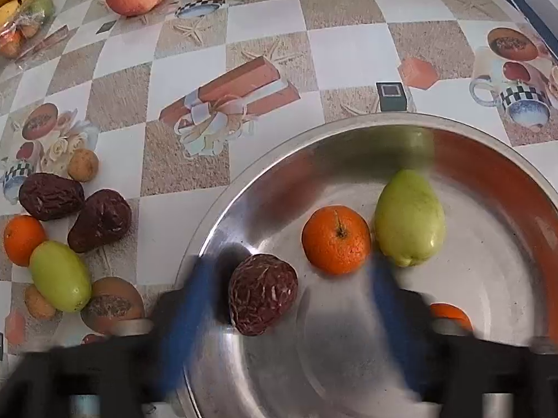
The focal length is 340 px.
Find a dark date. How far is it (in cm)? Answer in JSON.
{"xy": [263, 294], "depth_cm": 15.6}
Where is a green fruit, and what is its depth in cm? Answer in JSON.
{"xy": [409, 217], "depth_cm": 15.9}
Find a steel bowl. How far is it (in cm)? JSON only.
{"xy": [538, 194], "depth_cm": 15.7}
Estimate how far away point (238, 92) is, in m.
0.239
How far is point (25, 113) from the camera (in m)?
0.271
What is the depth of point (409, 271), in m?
0.179
